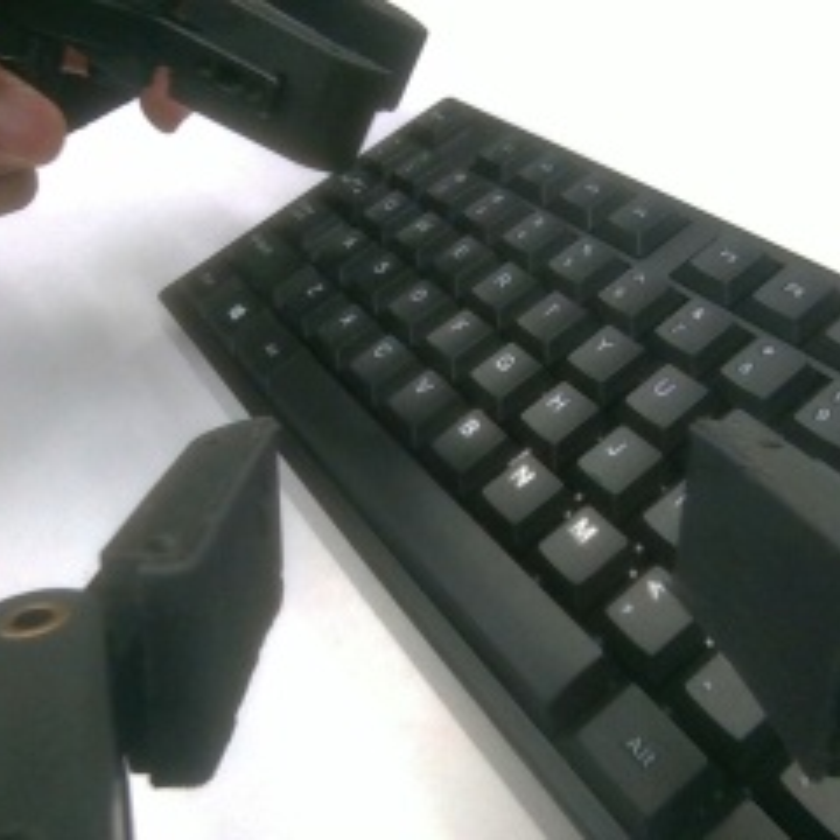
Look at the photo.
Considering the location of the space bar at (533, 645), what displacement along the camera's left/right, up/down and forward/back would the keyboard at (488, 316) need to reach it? Right by 3 mm, down by 70 mm, back by 59 mm.
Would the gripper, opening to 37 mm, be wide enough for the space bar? Yes.
